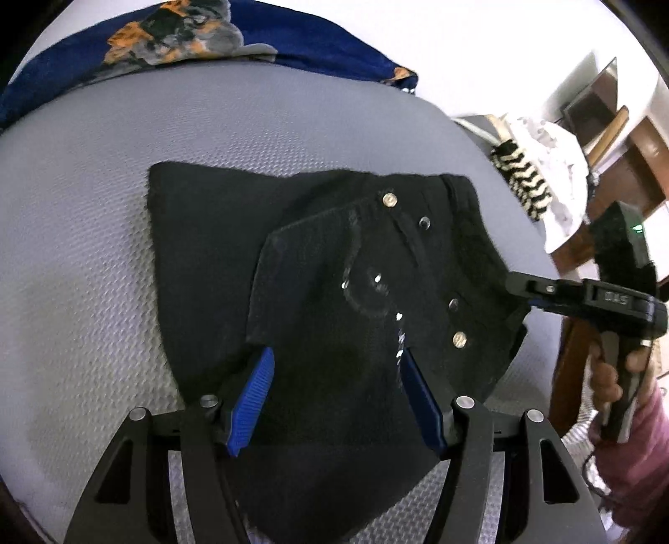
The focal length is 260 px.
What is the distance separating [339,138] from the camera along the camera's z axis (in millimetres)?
260

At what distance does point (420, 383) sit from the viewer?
86mm

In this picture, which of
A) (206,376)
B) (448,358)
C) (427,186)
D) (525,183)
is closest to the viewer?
(206,376)

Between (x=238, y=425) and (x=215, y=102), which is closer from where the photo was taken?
(x=238, y=425)

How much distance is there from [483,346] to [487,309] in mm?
30

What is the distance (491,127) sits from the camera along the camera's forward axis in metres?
0.675

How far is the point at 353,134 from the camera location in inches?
10.95

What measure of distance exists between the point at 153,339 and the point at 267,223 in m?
0.094

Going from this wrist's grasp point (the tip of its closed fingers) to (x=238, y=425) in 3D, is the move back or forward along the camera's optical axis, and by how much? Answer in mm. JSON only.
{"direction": "back", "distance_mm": 65}

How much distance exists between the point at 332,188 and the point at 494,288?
15.1 cm

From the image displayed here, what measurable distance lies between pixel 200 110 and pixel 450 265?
0.961 ft

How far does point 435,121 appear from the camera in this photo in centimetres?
46.1

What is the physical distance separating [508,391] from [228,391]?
0.763 ft

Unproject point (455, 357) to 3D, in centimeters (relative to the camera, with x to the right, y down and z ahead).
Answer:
(8.6, 5.4, 16.6)

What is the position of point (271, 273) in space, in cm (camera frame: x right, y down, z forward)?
(-3.5, -0.5, 13.5)

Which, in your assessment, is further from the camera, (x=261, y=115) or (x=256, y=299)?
(x=261, y=115)

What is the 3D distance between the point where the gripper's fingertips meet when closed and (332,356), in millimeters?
4

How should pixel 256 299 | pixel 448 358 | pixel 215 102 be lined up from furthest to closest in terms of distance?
1. pixel 215 102
2. pixel 448 358
3. pixel 256 299

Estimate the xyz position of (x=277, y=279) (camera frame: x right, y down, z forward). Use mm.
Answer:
(-32, -2, 135)

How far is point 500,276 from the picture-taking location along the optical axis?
0.610 feet

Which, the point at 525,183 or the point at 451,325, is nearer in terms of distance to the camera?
the point at 451,325

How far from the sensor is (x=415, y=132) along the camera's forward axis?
36.5cm

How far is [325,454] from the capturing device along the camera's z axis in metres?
0.112

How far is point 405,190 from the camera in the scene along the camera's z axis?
0.180 meters

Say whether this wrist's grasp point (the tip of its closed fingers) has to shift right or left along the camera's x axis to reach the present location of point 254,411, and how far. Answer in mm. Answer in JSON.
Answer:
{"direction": "left", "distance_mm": 30}

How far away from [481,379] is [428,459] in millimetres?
74

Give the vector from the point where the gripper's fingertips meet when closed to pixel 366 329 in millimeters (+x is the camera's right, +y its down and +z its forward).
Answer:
(17, -9, 11)
